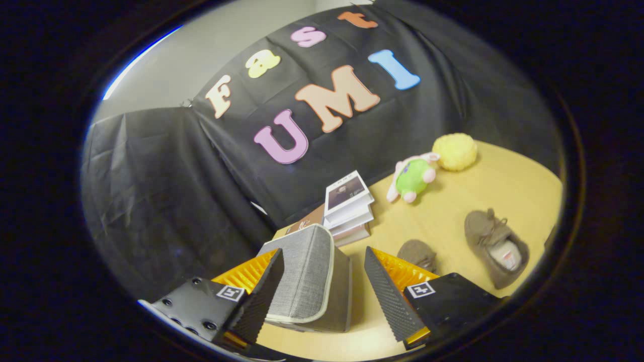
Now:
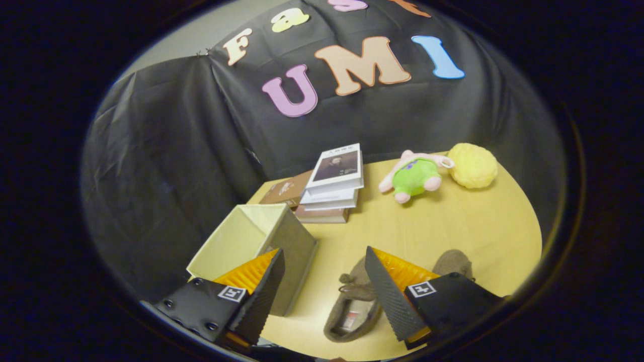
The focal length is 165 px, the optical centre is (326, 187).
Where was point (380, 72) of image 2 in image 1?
[353, 101]
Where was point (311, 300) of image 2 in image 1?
[370, 307]
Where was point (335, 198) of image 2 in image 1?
[353, 217]
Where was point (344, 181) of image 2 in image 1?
[356, 201]
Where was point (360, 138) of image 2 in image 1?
[356, 166]
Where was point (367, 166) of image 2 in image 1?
[370, 188]
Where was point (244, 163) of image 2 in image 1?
[253, 214]
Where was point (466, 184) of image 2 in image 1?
[456, 167]
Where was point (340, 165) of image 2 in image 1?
[347, 190]
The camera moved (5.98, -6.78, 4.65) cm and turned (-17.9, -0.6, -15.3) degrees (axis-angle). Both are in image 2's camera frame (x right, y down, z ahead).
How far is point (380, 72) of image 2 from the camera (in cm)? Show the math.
Same point in image 1: (353, 101)
Lens distortion: too large to triangulate
Depth ≈ 52.6 cm
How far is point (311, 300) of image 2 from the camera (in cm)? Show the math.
Same point in image 1: (370, 307)
Lens distortion: too large to triangulate
Depth ≈ 28.0 cm
